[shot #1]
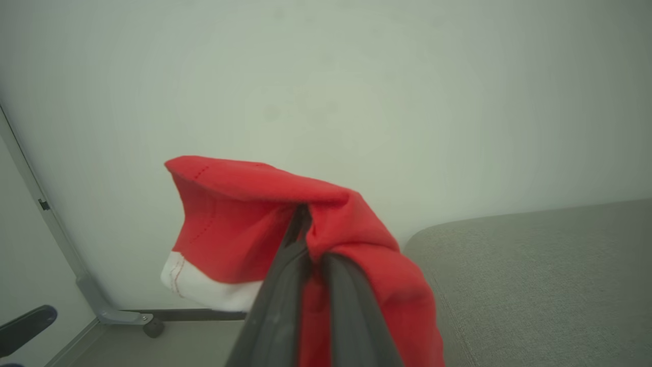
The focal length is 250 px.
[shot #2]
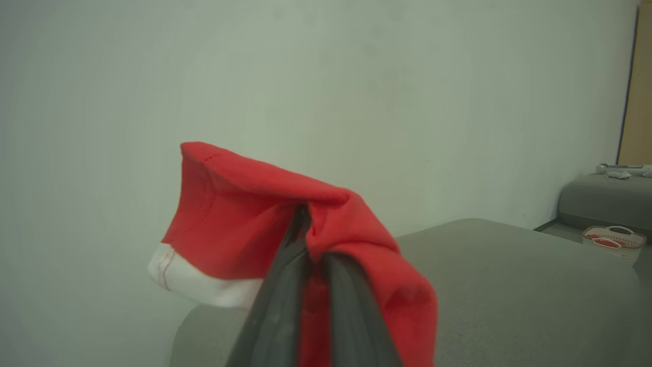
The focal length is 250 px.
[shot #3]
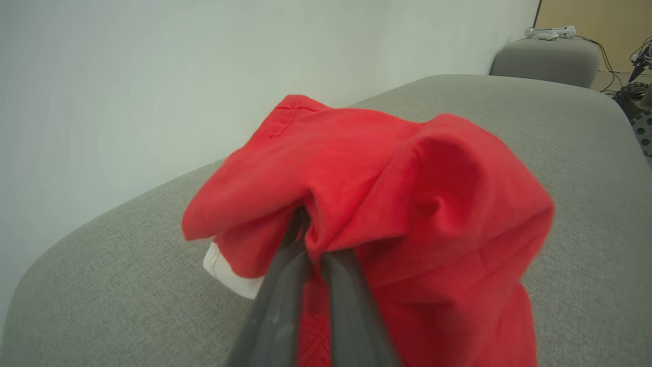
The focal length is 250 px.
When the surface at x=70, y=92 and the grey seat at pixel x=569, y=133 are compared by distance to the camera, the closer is the surface at x=70, y=92.
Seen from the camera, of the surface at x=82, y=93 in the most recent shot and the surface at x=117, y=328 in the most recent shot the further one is the surface at x=82, y=93 in the most recent shot.
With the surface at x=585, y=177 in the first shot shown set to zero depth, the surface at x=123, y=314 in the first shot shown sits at twenty-seven centimetres.
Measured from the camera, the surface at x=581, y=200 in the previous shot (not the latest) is one hundred twenty-five centimetres away.
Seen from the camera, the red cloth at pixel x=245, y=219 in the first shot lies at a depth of ten centimetres.
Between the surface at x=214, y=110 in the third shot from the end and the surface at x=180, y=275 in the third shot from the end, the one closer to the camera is the surface at x=180, y=275 in the third shot from the end.
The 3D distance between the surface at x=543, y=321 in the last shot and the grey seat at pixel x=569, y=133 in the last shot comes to thirty-two centimetres.
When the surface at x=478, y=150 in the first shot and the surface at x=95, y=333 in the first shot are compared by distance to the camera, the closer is the surface at x=478, y=150 in the first shot.
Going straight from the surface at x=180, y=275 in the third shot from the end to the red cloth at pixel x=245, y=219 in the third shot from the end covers four centimetres.
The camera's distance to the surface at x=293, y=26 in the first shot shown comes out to forty-six centimetres.
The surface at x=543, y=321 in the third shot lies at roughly thirteen centimetres from the camera.
